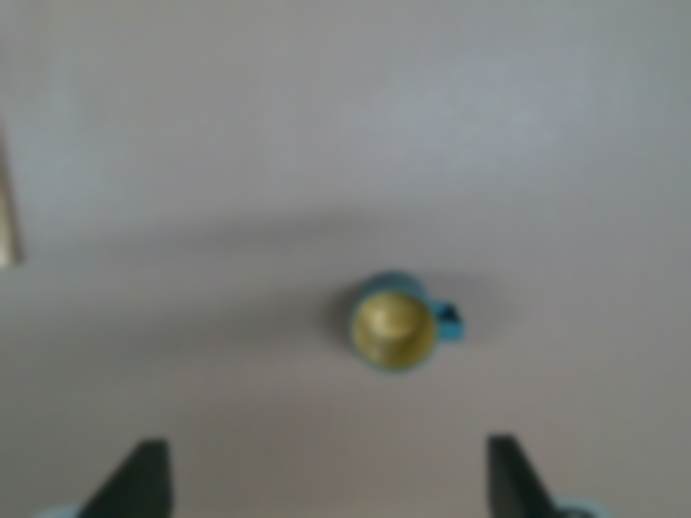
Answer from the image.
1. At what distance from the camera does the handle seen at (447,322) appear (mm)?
538 millimeters
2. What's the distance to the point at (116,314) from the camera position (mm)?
623 millimeters
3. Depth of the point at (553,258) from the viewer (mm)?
567 millimeters
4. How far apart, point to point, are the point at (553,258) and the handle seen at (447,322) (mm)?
139 millimeters
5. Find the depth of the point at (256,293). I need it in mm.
604 millimeters
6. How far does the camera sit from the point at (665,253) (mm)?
555 millimeters
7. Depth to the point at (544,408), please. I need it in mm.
596 millimeters
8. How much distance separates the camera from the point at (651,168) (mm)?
542 millimeters
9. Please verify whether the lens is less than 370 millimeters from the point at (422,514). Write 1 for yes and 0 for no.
0
